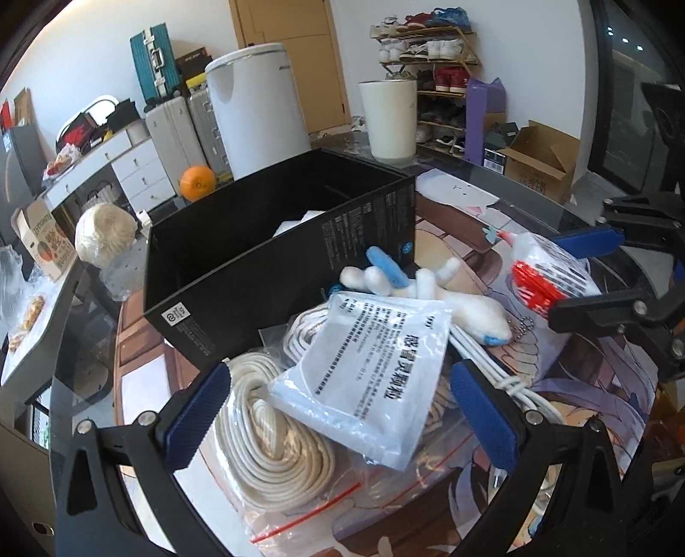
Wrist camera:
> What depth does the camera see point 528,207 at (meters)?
0.247
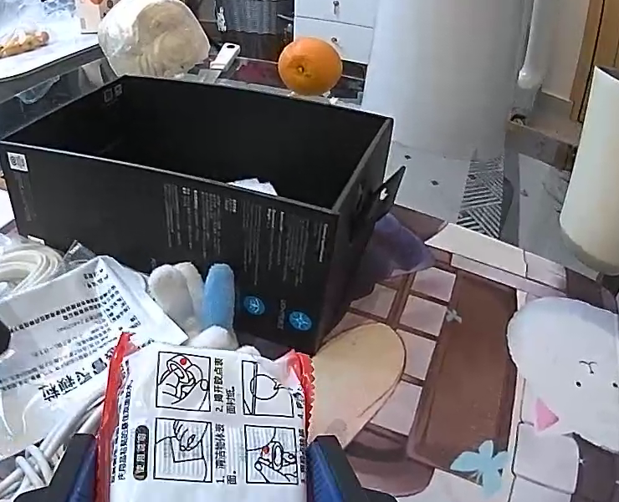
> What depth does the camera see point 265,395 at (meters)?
0.116
